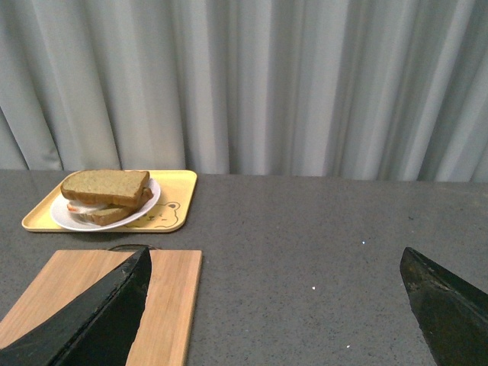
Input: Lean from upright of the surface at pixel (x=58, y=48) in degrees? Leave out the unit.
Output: 2
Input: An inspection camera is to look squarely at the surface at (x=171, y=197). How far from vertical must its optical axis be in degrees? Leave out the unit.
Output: 1
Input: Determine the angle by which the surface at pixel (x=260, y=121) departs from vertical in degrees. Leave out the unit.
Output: 1
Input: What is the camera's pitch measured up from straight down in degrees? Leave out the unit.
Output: 61
